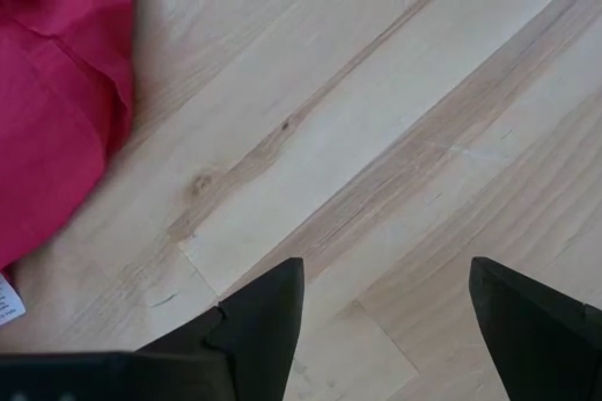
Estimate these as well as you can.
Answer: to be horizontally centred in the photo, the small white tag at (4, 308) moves right.
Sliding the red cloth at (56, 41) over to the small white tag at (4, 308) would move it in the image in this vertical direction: down.
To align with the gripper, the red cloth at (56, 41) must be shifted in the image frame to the right.
